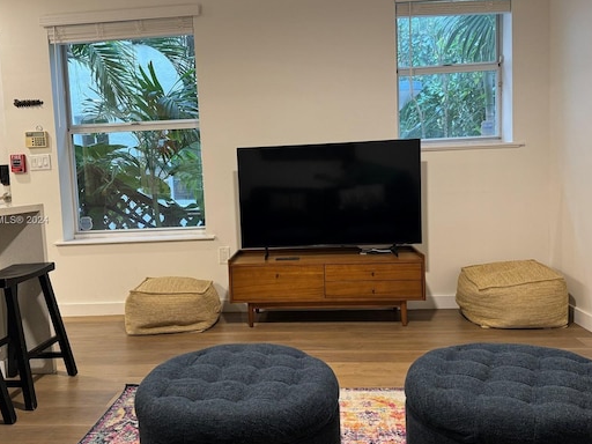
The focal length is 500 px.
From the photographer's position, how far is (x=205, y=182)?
3.80 meters

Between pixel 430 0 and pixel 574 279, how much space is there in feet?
7.08

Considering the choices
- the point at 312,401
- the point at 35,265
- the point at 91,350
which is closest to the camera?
the point at 312,401

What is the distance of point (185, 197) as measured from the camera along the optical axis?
3.99 m

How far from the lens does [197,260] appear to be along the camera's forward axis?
3.85 metres

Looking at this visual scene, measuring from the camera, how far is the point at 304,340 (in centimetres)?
315

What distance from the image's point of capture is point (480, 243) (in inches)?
148

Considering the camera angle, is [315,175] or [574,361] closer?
[574,361]

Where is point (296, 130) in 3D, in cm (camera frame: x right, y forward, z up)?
(0, 373, 68)

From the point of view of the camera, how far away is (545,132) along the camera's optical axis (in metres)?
3.66

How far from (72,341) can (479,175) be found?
306 centimetres

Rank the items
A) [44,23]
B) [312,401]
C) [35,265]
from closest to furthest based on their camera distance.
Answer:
[312,401], [35,265], [44,23]

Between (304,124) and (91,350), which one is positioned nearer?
(91,350)

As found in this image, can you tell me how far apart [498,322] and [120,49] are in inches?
134

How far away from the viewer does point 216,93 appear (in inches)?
147

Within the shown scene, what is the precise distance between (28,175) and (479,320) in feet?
11.4

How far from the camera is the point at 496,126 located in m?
3.82

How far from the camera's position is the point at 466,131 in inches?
151

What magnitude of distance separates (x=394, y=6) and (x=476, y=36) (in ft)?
2.18

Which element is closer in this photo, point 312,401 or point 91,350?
point 312,401

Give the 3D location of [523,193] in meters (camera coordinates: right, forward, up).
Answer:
(1.64, 3.71, 0.21)

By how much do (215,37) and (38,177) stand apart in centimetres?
175

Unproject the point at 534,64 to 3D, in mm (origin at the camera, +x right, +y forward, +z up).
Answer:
(1678, 3622, 1113)
